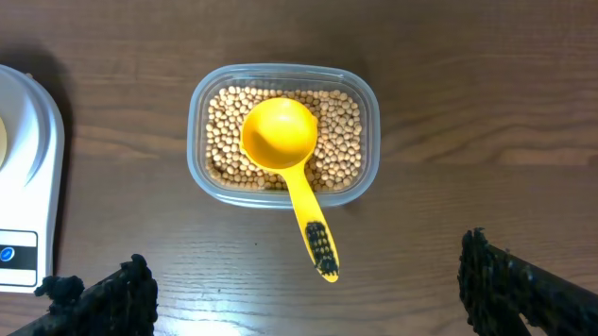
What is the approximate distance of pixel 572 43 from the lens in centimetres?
36.4

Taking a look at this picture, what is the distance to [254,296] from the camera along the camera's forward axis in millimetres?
319

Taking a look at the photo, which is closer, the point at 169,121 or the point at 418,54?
the point at 169,121

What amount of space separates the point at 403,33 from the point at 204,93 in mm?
236

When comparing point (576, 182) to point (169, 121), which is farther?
point (576, 182)

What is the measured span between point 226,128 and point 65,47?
0.217 m

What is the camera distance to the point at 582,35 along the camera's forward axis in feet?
1.199

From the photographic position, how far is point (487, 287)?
7.4cm

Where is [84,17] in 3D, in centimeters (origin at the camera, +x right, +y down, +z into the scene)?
(-23.5, -16.5, 32.9)

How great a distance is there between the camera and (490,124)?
0.348 metres

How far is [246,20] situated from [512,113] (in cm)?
32.0

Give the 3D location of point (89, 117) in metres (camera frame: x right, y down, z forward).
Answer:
(-0.224, -0.054, 0.322)

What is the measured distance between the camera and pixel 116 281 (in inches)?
3.18

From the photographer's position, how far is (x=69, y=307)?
68 mm

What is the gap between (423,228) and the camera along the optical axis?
13.15 inches

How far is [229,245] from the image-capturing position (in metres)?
0.321

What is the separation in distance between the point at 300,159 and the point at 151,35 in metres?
0.226

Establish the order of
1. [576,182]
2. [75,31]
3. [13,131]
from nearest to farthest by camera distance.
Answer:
[13,131], [75,31], [576,182]

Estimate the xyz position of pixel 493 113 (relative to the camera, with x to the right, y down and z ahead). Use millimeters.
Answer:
(222, -62, 349)

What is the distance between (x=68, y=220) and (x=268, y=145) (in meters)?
0.232

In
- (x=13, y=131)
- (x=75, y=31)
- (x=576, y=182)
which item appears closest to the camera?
(x=13, y=131)

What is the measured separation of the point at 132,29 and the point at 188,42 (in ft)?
0.205
